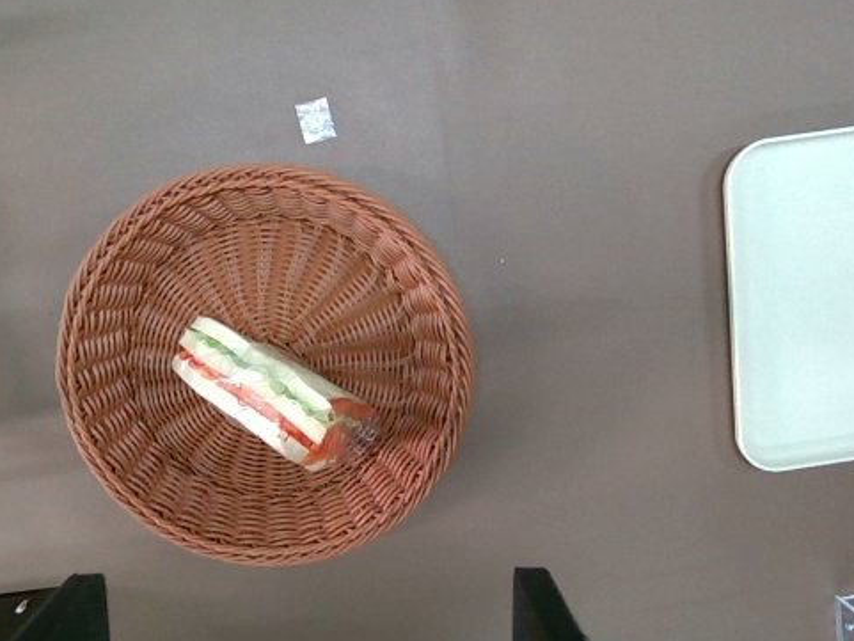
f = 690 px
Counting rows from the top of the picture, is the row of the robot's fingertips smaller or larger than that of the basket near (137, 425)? larger
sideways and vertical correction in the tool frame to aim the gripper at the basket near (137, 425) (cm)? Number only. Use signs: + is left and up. [15.6, -8.4]
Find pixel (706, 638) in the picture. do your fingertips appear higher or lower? higher
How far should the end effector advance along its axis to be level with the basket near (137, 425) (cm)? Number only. 36.2
